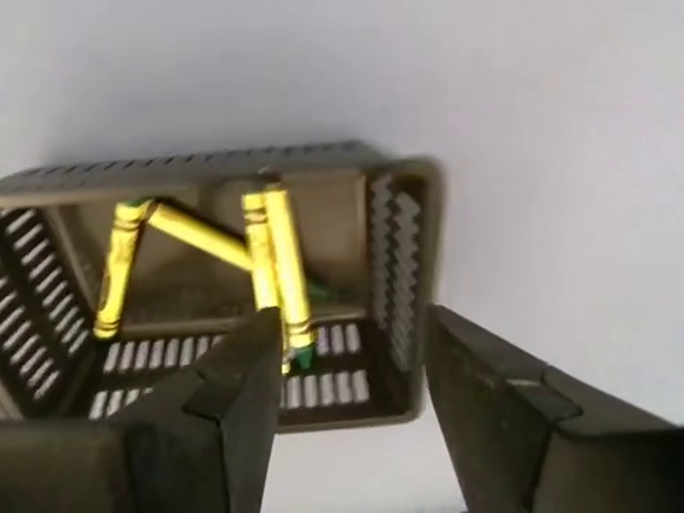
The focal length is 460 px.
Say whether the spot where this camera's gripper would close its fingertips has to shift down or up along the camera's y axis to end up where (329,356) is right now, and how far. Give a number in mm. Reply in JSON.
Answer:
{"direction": "down", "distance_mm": 26}

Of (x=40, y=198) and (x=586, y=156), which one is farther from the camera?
(x=586, y=156)

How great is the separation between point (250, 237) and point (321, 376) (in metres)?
0.068

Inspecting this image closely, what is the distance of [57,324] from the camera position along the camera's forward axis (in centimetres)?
18.4

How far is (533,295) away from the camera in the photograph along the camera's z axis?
224 mm

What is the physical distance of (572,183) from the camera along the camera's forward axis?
19.3cm

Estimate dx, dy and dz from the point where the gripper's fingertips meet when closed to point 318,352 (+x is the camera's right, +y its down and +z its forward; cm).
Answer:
(-1.3, 2.4, 9.5)

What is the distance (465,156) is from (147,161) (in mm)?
119

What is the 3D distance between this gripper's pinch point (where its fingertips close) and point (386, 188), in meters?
0.066

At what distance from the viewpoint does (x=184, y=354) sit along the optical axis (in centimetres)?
20.5

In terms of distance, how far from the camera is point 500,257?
210 millimetres

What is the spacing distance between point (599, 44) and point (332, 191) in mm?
105

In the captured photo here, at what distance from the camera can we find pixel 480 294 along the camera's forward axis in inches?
8.68

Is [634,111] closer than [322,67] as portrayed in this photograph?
No

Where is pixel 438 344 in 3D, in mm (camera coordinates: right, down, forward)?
(20, 19, 100)

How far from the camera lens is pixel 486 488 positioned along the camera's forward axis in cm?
8.0

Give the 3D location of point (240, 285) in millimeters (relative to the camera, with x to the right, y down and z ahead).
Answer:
(-46, 13, 204)

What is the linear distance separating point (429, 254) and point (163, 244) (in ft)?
0.368

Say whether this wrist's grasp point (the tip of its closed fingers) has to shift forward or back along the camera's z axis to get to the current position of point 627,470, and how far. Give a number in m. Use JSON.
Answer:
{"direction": "back", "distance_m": 0.058}

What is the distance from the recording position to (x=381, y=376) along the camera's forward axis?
0.640ft

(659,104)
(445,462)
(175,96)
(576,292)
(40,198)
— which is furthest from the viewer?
(445,462)

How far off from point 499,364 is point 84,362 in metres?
0.187

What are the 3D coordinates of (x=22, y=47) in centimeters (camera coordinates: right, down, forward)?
(-10.6, -6.9, 14.4)

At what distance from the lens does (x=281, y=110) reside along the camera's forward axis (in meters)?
0.165

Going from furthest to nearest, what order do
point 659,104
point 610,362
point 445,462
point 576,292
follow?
point 445,462 > point 610,362 > point 576,292 > point 659,104

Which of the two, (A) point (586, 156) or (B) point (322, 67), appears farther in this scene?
(A) point (586, 156)

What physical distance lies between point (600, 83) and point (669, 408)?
0.210 m
